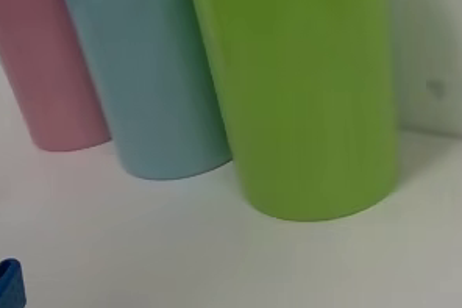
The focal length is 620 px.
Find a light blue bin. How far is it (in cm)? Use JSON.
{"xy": [135, 21], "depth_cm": 53.8}
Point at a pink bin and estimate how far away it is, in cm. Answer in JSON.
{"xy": [21, 0], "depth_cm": 63.4}
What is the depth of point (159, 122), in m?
0.59
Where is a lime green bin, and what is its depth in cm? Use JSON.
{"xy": [297, 41], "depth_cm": 44.5}
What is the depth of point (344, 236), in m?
0.49
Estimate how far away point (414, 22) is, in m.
0.57
